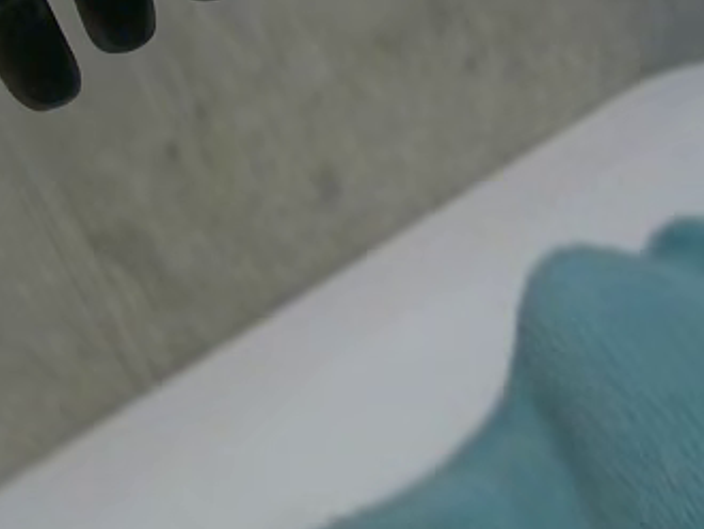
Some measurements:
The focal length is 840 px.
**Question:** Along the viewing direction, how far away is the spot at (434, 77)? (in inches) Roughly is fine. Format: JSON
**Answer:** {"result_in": 31}

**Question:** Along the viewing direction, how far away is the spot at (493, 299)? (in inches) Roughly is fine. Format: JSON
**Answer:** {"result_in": 21}

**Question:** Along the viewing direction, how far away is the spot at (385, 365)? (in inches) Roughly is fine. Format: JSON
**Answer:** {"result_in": 20}

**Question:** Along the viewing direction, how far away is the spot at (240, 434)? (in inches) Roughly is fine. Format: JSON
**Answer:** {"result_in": 20}

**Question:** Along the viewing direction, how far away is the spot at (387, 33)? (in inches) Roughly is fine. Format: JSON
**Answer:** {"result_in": 30}

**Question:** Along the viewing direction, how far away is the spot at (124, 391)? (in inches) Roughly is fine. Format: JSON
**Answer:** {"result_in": 25}

